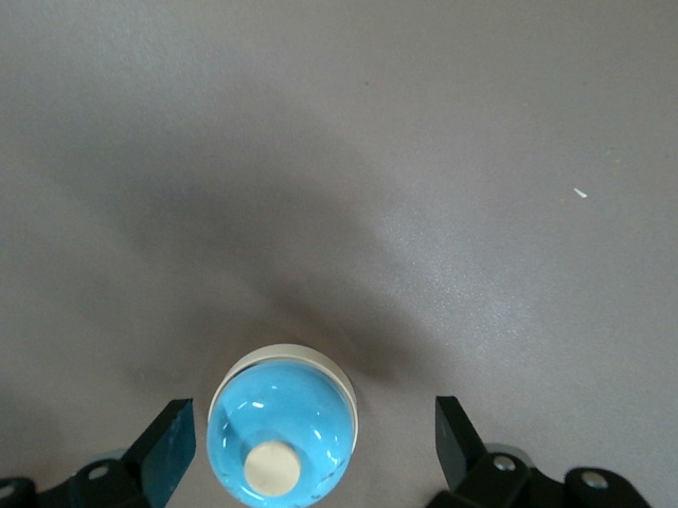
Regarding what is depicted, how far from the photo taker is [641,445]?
0.182 metres

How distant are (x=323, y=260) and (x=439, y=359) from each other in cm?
6.7

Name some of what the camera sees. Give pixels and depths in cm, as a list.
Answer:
- blue bell (283, 434): 14.9 cm

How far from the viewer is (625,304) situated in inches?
6.99

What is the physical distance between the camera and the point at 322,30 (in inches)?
6.72

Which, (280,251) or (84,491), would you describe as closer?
(84,491)

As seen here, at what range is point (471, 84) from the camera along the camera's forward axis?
0.564ft

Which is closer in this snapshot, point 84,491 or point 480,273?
point 84,491

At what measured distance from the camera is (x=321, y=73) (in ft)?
0.564

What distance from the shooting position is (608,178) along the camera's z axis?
174 millimetres

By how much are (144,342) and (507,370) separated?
16.1 centimetres

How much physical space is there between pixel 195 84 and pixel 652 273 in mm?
213

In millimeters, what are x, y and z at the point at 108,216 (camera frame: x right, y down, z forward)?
(-101, -17, 177)

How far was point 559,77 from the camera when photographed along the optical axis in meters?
0.171

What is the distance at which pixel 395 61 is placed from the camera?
17.1cm

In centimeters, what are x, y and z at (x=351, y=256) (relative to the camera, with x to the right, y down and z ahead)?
(0.4, 0.0, 17.7)

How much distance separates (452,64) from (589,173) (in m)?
0.075

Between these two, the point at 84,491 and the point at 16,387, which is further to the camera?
the point at 16,387
